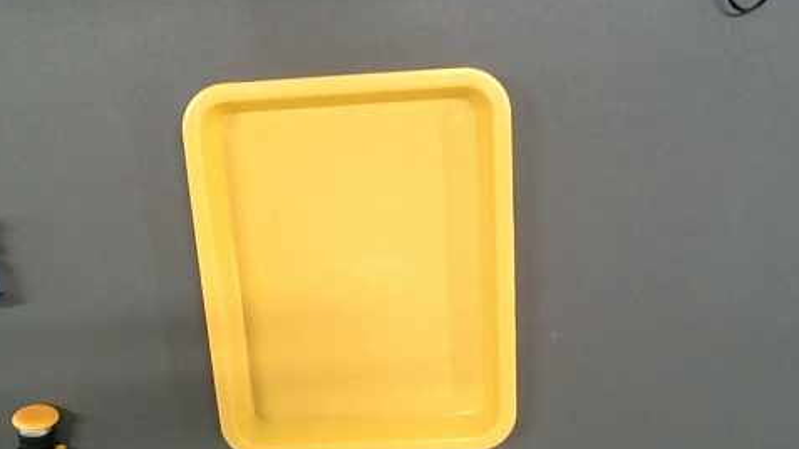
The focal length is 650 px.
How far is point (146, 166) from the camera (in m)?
0.567
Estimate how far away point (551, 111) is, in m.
0.542
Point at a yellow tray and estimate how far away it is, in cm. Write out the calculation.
Location: (352, 203)
Edge pixels: (202, 273), (513, 257)
Size in the image = sqrt((513 - 202)^2 + (273 - 257)^2) = 311 px
Real size ≈ 26.5 cm
Depth = focal length * real size / size in the image = 650 * 26.5 / 311 = 55.4 cm
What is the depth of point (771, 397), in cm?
59.2
